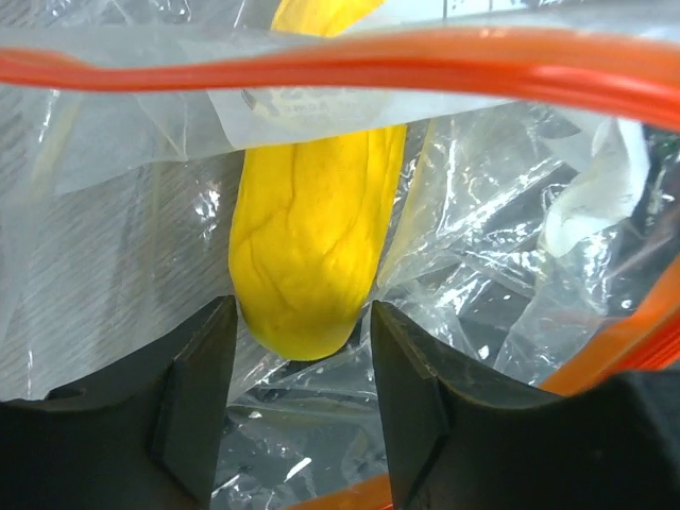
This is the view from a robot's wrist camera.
Input: What's the depth to point 142,259 (inches)? Answer in JSON.
Output: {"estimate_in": 6.4}
Input: Give me the depth of point 468,291. (Unit: inches) Answer in JSON.
Output: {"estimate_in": 7.3}
Input: camera to point 34,363 distance pls
(Unit: inches) Answer in JSON.
Output: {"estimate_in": 6.4}
